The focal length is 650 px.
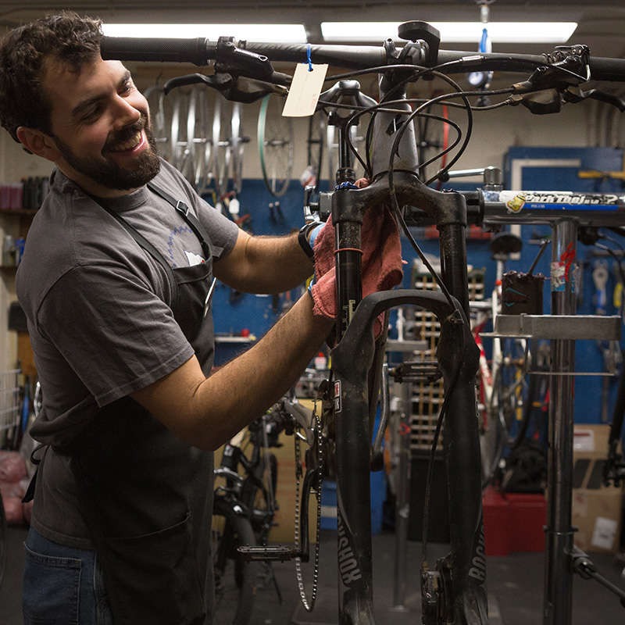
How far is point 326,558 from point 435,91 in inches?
135

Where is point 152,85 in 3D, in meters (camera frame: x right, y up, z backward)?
(-1.27, 1.81, -5.18)

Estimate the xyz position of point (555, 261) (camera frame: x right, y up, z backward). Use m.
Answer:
(0.69, 0.14, -1.83)

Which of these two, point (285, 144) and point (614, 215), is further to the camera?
point (285, 144)

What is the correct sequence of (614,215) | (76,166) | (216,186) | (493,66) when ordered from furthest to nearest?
1. (216,186)
2. (614,215)
3. (76,166)
4. (493,66)

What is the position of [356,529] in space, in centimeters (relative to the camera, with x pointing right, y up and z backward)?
(6, -28, -84)

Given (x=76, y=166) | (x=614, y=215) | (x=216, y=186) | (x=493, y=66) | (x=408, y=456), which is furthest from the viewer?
(x=216, y=186)

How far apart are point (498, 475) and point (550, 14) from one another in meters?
3.02

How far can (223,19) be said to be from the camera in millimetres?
4195

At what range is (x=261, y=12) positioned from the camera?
4.13m

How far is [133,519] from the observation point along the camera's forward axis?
134cm

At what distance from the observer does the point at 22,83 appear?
3.92 ft

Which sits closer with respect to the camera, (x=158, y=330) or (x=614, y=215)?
(x=158, y=330)

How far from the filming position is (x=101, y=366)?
3.78 ft

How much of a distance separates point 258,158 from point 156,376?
444cm

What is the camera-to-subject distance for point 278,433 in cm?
356

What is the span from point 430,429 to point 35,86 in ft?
13.6

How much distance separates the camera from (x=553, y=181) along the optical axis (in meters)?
5.04

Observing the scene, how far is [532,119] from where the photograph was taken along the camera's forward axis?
17.6 ft

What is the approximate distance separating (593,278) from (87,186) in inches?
176

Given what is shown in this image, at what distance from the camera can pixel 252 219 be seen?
5.23 meters

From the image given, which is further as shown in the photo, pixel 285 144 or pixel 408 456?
pixel 285 144

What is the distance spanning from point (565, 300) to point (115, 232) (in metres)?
1.24
